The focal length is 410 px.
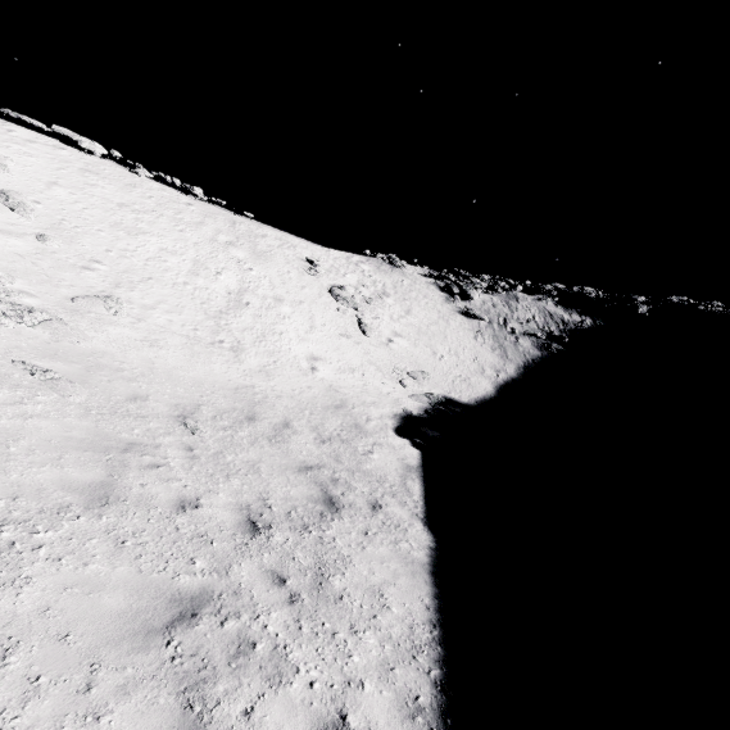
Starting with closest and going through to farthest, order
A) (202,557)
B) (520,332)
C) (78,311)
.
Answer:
1. (202,557)
2. (78,311)
3. (520,332)

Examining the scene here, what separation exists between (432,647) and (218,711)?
2.70 metres

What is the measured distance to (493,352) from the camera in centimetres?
3044

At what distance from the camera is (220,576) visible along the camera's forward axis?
5141 mm

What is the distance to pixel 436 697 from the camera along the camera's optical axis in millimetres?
4213

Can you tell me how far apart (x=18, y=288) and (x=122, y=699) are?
12842 mm

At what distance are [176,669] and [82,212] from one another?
69.3ft

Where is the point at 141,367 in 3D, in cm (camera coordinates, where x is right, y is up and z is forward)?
(-610, -8, 1141)

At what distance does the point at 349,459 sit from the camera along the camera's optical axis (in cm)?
1180

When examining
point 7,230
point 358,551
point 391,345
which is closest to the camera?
point 358,551

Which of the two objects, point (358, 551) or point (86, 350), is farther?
point (86, 350)

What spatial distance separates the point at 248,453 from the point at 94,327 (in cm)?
659

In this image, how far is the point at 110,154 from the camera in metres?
28.0

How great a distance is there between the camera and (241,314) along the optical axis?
20178 mm

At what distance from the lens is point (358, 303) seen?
28.8 m

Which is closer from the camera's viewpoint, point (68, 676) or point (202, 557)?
point (68, 676)

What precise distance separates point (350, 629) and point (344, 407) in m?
11.0

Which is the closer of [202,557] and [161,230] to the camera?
[202,557]

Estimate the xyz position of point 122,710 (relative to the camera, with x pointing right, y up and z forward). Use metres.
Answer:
(-1.83, -2.61, 3.11)

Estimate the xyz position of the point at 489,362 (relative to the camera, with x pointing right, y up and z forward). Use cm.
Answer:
(887, 17, 2889)

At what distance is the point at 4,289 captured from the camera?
11.3m

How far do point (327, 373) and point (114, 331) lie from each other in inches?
342

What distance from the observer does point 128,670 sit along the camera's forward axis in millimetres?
3457
